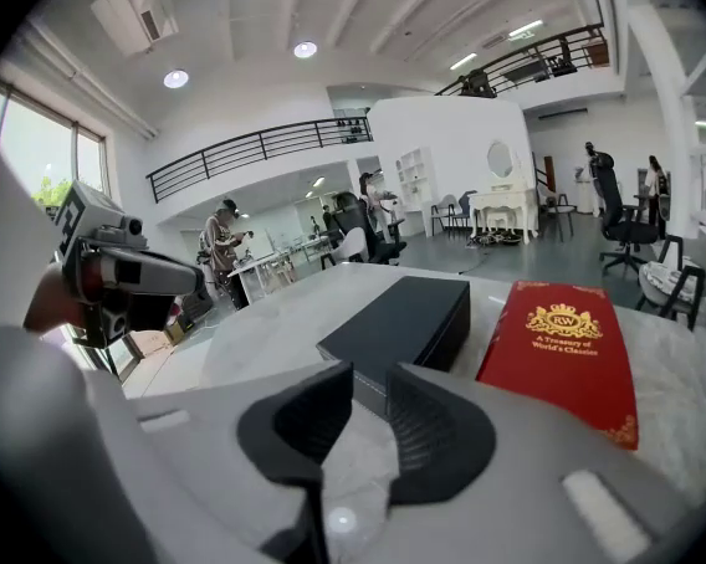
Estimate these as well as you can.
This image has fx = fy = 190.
pixel (x=206, y=326)/pixel (x=231, y=181) farther from lens: pixel (x=231, y=181)
pixel (x=223, y=164) camera distance (metres): 3.69
pixel (x=466, y=163) → pixel (x=206, y=326) length (metres): 5.73
closer: pixel (x=466, y=163) or pixel (x=510, y=302): pixel (x=510, y=302)
distance between pixel (x=510, y=302) and pixel (x=413, y=118) (metres): 4.86
pixel (x=223, y=164) / pixel (x=423, y=324) distance (metres): 5.65
pixel (x=413, y=118) depth estimate (metres): 3.20
estimated depth of pixel (x=423, y=324) (metres): 0.22
